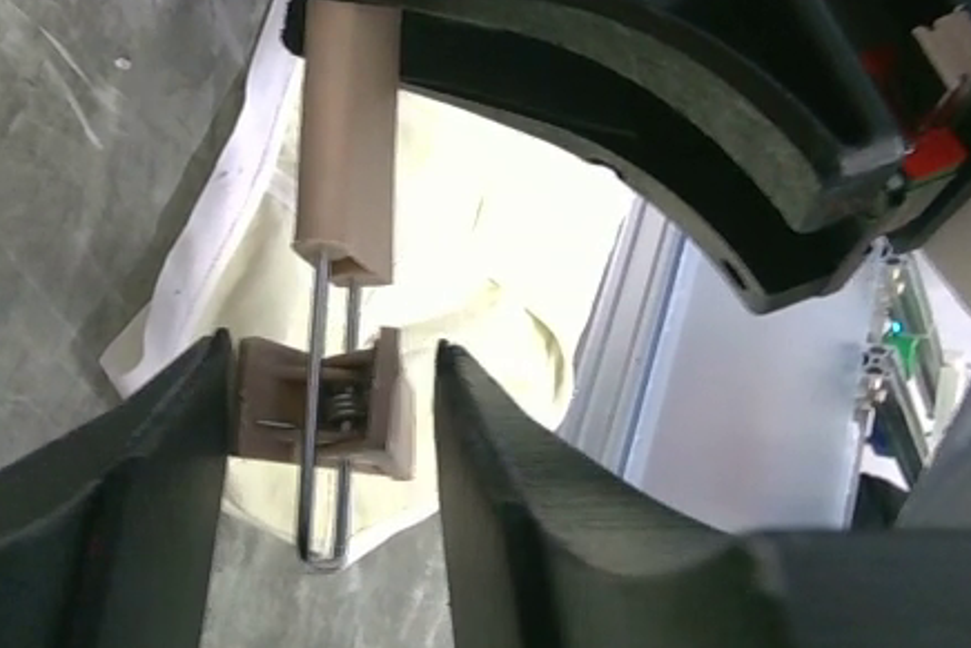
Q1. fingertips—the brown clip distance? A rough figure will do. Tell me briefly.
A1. The brown clip lies roughly 1 cm from the fingertips.

